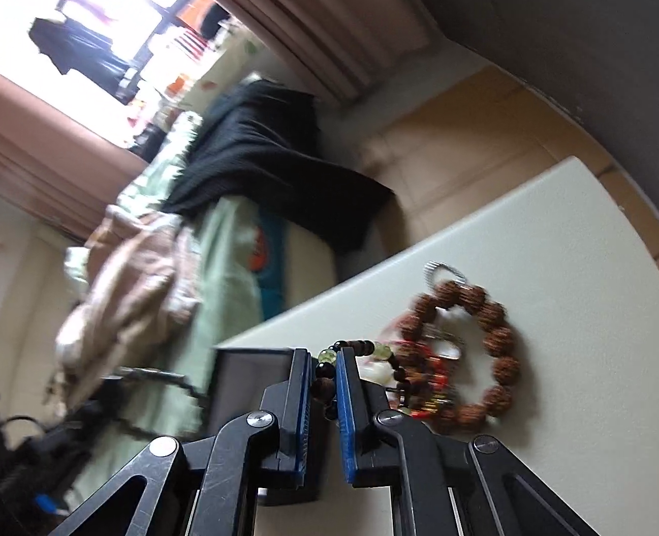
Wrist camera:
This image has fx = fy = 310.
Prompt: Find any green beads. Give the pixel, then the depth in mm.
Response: (382, 352), 173 mm

